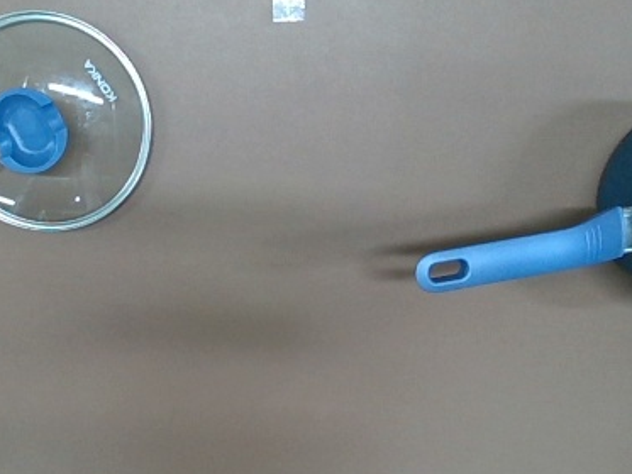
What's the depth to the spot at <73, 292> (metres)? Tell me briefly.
Somewhere near 0.538m.
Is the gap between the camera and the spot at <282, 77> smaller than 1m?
yes
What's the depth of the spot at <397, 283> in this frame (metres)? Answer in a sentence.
That's 0.573m.
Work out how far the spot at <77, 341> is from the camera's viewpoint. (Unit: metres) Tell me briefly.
Approximately 0.548m.
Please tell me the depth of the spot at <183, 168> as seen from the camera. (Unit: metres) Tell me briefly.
Looks like 0.526m.
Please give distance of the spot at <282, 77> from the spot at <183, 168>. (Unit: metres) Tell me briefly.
Estimated: 0.106m.
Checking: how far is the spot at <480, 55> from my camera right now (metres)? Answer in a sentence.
It's about 0.537m away.
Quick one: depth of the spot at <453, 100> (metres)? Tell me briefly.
Somewhere near 0.542m.
